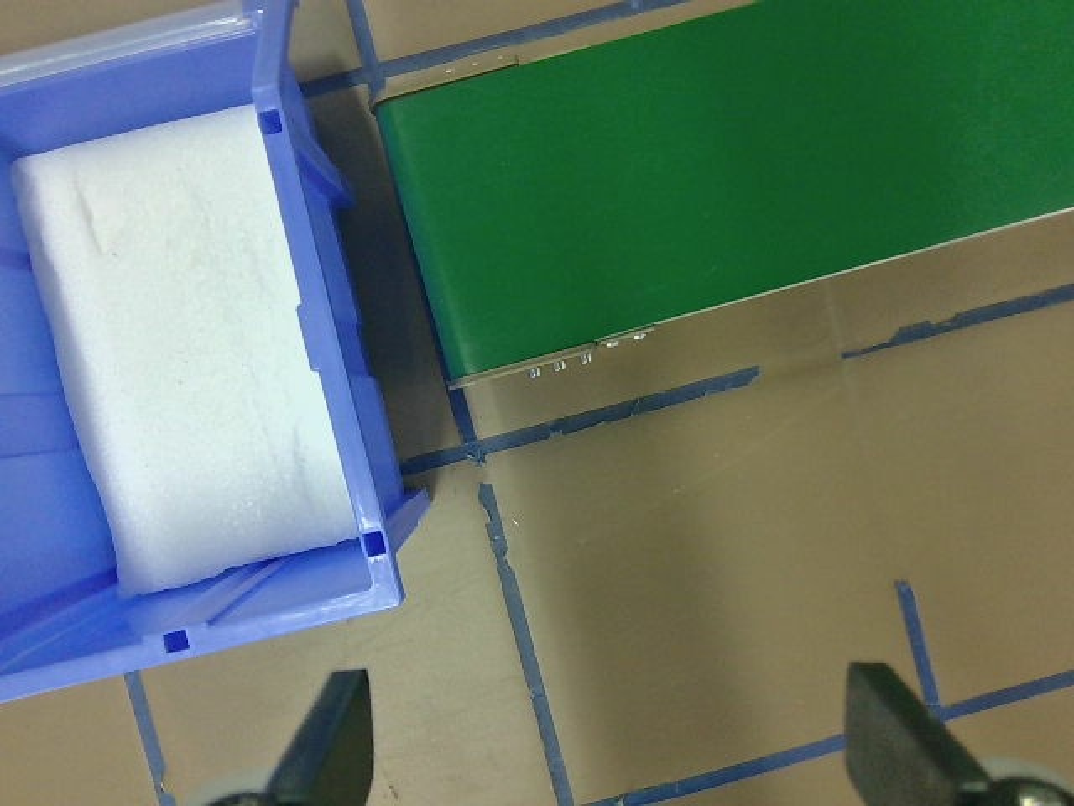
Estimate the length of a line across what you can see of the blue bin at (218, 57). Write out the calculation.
True span ≈ 31.5 cm
Edge pixels: (75, 41), (225, 647)
Span in the image = √((225 - 75)² + (647 - 41)²) = 624 px
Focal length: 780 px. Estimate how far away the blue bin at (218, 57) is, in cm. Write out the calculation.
Depth = focal length · true span / span in the image = 780 · 31.5 / 624 = 39.4 cm
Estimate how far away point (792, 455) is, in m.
0.49
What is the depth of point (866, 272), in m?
0.49
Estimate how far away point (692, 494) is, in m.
0.49
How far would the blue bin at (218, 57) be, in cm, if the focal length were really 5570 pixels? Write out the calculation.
Depth = focal length · true span / span in the image = 5570 · 31.5 / 624 = 281.2 cm
